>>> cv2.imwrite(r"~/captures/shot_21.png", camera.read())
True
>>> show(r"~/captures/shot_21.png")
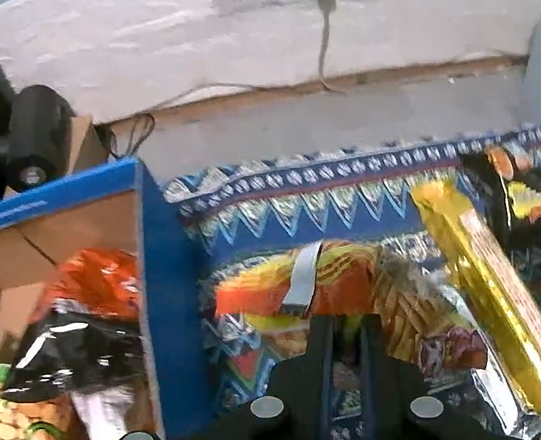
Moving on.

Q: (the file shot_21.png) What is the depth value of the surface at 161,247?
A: 25.6 cm
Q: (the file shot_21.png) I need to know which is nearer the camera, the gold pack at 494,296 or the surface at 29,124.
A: The gold pack at 494,296
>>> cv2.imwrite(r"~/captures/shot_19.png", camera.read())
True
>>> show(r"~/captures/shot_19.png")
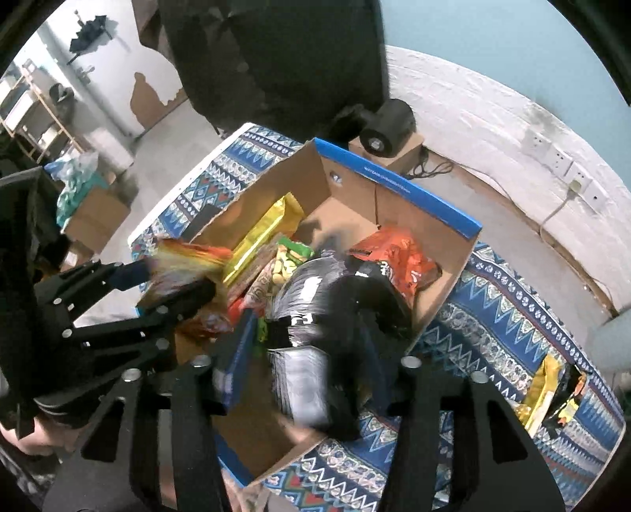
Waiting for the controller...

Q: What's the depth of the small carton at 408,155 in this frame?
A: 72.9 cm
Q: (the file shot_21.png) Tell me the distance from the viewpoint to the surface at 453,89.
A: 91.5 cm
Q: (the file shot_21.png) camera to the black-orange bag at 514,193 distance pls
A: 29.3 cm
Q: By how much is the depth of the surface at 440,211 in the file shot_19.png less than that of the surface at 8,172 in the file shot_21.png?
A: 49.7 cm
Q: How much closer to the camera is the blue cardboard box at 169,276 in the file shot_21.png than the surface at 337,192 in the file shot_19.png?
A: 8.8 cm
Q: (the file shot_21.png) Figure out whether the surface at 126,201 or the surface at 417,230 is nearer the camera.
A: The surface at 126,201
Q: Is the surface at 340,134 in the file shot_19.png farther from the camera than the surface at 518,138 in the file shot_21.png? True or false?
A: True
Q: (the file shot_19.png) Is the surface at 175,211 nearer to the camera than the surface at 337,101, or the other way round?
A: The surface at 175,211
